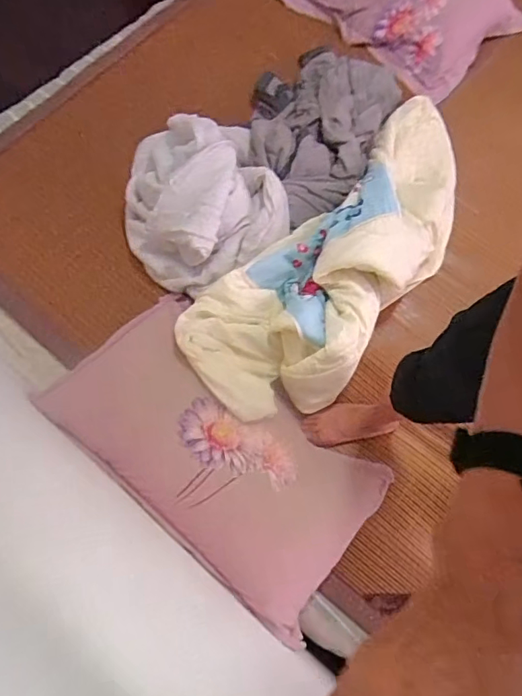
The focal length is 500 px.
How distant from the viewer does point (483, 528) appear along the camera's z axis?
0.835 ft

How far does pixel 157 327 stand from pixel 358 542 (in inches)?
25.98

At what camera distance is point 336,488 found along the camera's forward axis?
1143 millimetres

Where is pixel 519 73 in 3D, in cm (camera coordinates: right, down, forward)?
(80.8, -85.9, 154.9)

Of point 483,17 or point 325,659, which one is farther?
point 483,17

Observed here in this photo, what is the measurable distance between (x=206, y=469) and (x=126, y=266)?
619 mm

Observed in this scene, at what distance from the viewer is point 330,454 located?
1176 millimetres

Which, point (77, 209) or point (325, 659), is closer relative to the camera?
point (325, 659)

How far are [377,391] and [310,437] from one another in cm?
19.9

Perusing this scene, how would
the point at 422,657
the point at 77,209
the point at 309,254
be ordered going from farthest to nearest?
1. the point at 77,209
2. the point at 309,254
3. the point at 422,657

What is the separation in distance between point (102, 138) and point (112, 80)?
18.2cm

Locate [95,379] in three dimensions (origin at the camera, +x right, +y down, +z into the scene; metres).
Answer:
(-0.363, 0.070, 1.084)

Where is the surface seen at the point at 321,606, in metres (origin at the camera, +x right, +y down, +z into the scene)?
(0.127, 0.546, 1.047)

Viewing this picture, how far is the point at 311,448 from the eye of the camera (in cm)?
117.0

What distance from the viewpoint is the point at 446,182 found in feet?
4.464

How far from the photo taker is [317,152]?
1238 mm

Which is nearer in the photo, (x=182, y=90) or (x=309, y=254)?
(x=309, y=254)

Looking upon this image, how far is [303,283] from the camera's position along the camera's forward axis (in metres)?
1.206

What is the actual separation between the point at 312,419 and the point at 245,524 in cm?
29.2

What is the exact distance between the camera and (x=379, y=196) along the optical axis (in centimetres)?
117.0

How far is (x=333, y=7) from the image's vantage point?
4.918 feet

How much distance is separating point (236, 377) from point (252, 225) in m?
0.369

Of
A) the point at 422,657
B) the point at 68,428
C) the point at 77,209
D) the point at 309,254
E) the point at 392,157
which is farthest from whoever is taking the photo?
the point at 77,209
